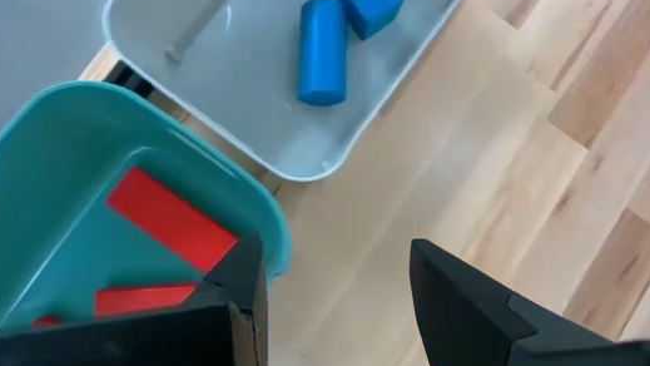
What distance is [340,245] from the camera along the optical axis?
270mm

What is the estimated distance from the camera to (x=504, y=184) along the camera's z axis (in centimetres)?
27.9

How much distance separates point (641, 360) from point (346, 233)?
0.238 meters

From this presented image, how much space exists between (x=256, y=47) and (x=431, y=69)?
0.401ft

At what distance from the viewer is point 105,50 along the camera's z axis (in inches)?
10.84

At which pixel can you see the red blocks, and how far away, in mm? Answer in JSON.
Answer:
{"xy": [169, 221], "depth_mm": 254}

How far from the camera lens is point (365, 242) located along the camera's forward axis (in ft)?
0.890

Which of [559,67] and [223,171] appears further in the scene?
[559,67]

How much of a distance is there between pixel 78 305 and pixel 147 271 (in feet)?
0.155

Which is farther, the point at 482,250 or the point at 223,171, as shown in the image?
the point at 482,250

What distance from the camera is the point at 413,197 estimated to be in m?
0.276

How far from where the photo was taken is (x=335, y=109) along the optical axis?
0.276 m

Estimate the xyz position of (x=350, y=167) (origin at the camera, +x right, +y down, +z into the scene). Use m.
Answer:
(0.017, -0.010, 0.276)

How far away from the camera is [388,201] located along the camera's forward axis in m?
0.274

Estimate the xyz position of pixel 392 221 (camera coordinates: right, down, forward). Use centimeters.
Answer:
(4.6, 2.6, 27.3)

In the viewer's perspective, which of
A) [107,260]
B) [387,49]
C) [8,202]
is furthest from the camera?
[387,49]

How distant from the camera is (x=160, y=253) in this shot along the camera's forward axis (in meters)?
0.262

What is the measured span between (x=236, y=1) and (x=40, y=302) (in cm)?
23.3
